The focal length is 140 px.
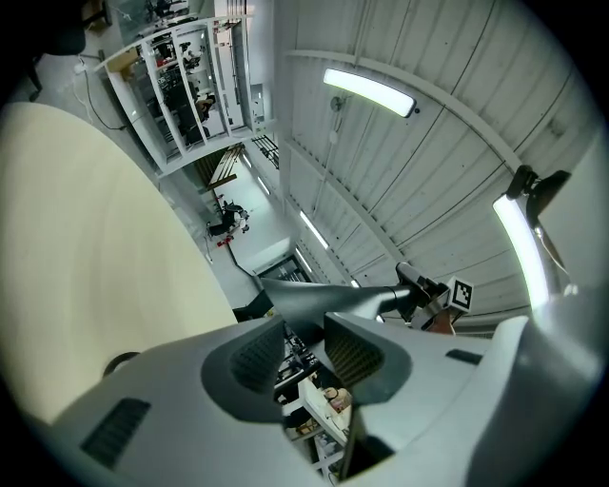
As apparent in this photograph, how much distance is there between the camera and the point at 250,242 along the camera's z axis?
4994 millimetres

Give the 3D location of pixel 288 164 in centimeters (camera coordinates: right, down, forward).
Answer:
(-48.0, -232.5, 387.5)

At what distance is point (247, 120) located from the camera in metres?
2.077

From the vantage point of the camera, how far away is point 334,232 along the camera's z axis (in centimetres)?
381.0

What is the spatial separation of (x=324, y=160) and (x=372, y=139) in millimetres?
1191

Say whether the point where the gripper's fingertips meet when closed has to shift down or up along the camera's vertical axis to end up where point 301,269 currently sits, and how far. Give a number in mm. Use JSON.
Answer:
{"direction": "down", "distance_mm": 967}

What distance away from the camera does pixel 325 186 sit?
3101 mm

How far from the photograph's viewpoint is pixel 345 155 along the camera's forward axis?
2160mm

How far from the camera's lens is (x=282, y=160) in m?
3.666

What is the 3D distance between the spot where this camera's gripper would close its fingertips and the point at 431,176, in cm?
198.2

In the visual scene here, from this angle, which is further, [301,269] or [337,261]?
[301,269]

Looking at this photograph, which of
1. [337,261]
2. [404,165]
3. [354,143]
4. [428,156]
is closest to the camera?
[428,156]

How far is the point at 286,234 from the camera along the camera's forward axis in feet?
17.237

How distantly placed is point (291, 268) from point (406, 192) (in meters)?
4.665

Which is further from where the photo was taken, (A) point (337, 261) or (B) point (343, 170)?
(A) point (337, 261)

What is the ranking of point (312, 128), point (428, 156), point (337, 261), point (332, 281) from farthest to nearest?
1. point (332, 281)
2. point (337, 261)
3. point (312, 128)
4. point (428, 156)

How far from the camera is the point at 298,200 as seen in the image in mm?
4747

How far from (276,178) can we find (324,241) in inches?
129.18

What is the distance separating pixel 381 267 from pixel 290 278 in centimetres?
351.0

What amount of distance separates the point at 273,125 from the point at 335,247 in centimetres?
357.5

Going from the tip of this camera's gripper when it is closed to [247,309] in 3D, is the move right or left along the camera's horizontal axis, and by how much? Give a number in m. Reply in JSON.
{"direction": "left", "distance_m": 0.653}

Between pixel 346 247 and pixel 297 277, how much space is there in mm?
2605

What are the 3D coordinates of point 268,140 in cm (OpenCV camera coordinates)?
(-161.1, -458.1, 547.5)

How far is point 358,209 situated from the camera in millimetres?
2408

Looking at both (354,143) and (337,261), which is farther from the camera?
(337,261)

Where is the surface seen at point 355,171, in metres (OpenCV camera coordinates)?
(0.835, -1.204, 2.189)

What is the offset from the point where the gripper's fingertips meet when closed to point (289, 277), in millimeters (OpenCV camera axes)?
(-607, 1247, 5340)
